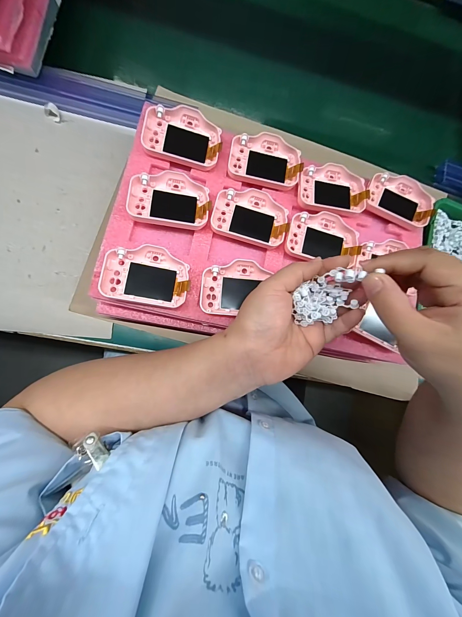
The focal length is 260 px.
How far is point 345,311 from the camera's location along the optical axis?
22.9 cm

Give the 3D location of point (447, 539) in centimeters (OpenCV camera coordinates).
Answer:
(18.1, 19.4, 21.5)

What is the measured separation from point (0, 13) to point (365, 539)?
1.933 ft

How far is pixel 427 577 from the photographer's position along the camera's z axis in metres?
0.16

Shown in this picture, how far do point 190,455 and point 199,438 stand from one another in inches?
0.57

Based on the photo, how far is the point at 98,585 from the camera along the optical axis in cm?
12.6

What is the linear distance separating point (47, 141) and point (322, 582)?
534mm

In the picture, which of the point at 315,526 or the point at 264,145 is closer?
the point at 315,526

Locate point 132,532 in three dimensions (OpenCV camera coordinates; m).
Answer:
(-0.056, 0.126, 0.145)

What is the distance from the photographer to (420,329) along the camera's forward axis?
16.9 cm

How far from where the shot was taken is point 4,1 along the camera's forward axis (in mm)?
274

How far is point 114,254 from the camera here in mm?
257

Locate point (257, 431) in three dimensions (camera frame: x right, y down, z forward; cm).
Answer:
(2.4, 11.0, 22.8)

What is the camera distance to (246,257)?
30.0cm

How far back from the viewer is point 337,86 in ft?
1.53

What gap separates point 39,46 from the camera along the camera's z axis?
324 millimetres

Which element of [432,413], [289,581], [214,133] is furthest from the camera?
[214,133]

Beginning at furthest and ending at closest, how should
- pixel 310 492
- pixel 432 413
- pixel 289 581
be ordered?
pixel 432 413
pixel 310 492
pixel 289 581

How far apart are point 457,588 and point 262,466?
0.15 meters

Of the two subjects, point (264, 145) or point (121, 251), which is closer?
point (121, 251)

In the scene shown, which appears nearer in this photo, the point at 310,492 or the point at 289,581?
the point at 289,581

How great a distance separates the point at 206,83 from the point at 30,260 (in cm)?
39.2
